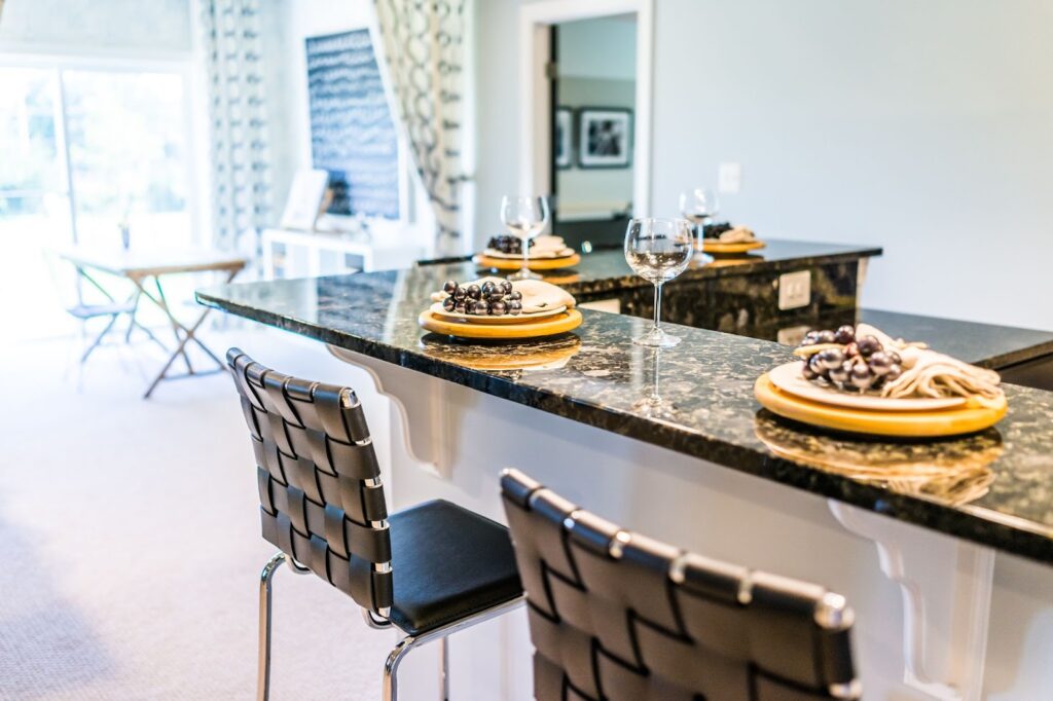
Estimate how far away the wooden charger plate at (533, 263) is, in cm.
269.0
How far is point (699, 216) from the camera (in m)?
3.047
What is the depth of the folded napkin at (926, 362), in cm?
118.0
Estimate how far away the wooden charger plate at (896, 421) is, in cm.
113.9
